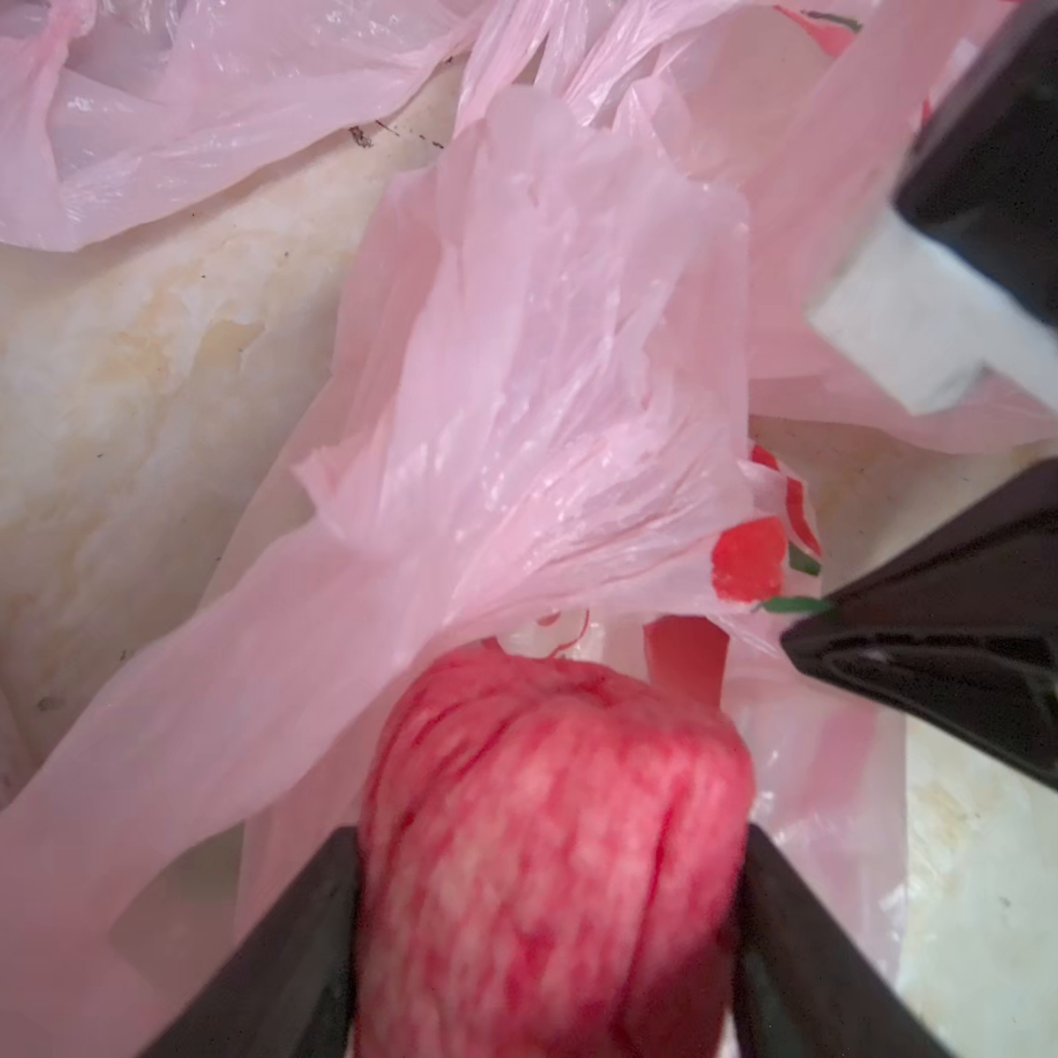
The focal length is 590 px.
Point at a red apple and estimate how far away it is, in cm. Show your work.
Pixel: (555, 734)
Edge pixels: (359, 837), (747, 837)
Size in pixels = 747 − 359 = 388 px
True size ≈ 5.2 cm
Distance = focal length × true size / size in pixels = 590 × 5.2 / 388 = 7.9 cm
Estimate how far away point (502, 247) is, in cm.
10.7
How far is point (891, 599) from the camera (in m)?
0.146
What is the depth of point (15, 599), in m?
0.259
